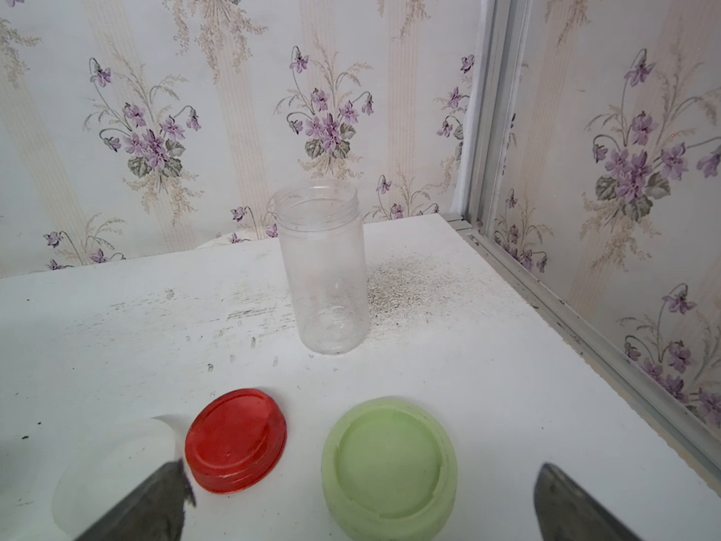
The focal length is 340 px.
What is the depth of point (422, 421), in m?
0.221
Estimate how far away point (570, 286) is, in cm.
40.3
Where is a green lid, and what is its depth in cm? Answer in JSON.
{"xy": [390, 474], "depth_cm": 20.2}
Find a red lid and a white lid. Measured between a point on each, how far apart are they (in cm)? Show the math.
Red lid: pixel (237, 440), depth ≈ 21.7 cm
White lid: pixel (114, 476), depth ≈ 21.3 cm
Gap across the image ≈ 7.8 cm
Depth gap = 21.7 - 21.3 = 0.4 cm
Straight-line distance = √(gap across the image² + depth gap²) = √(7.8² + 0.4²) = 7.8 cm
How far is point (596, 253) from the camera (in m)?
0.363
